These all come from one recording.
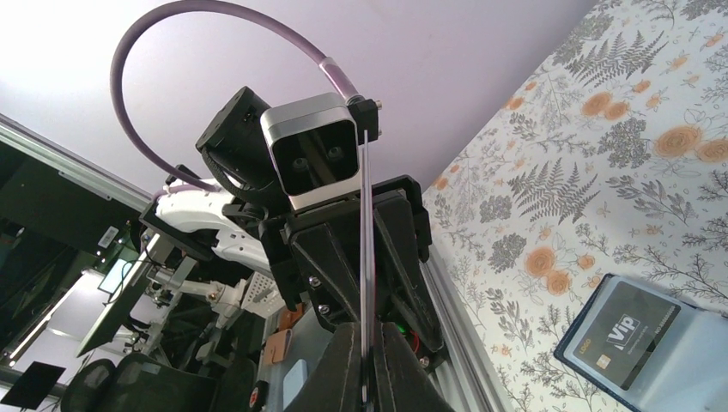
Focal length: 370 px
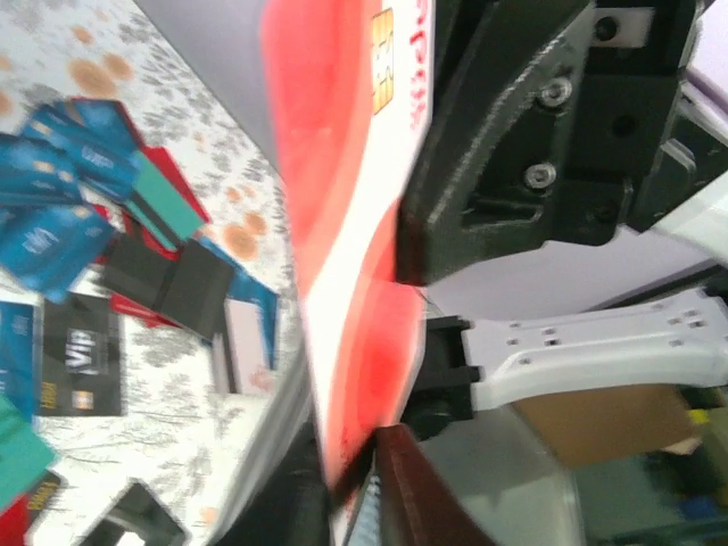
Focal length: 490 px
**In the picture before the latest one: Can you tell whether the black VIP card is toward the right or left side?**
right

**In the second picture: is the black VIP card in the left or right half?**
left

